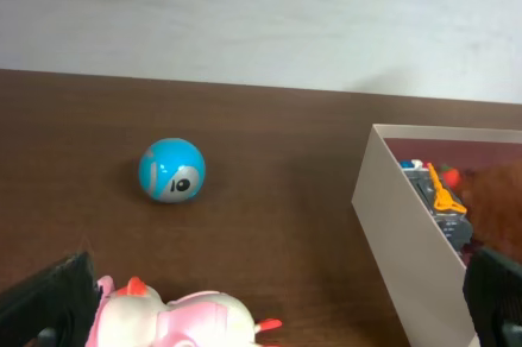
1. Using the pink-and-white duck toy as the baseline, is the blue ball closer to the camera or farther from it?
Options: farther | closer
farther
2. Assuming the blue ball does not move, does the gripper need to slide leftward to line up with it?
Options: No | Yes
Yes
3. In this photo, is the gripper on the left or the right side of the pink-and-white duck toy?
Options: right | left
right
